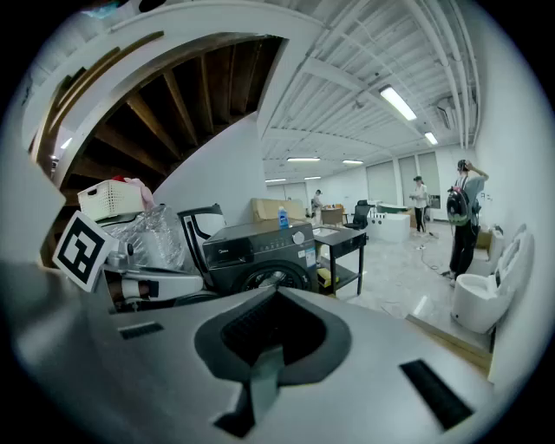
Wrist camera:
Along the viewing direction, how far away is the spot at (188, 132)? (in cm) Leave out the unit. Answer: 107.9
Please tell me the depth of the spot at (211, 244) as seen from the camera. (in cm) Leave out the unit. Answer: 56.5
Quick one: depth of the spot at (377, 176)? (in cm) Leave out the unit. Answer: 419.6
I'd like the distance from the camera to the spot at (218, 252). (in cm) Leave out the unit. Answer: 57.5
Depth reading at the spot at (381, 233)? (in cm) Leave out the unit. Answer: 272.9
